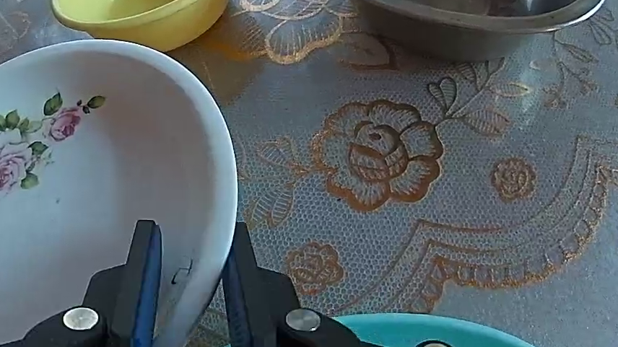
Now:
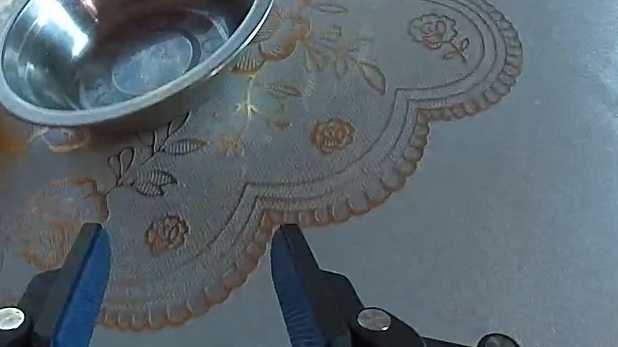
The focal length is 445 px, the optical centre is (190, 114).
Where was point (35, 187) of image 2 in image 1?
[329, 105]
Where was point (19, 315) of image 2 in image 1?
on the gripper
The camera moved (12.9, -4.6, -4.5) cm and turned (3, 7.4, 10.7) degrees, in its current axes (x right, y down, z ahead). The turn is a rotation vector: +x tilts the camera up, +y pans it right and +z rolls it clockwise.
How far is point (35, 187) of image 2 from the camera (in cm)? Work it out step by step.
Same point in image 1: (329, 105)
Lens distortion: too large to triangulate
Depth ≈ 24.9 cm
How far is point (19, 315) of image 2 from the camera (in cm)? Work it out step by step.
Same point in image 1: it moves with the camera, so can't triangulate
Depth ≈ 7.4 cm
